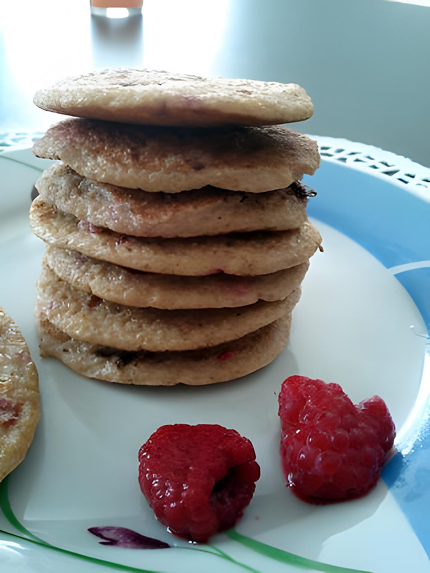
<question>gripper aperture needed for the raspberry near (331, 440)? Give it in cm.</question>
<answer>About 2.4 centimeters.</answer>
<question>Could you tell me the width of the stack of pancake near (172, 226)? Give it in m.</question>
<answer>Something like 0.068 meters.</answer>
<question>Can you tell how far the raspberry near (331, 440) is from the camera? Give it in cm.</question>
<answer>17.1 centimeters, roughly.</answer>
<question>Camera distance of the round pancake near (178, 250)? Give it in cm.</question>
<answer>18.6 centimeters from the camera.</answer>
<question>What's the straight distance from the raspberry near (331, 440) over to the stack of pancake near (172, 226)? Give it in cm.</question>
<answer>Around 5.5 centimeters, point to point.</answer>
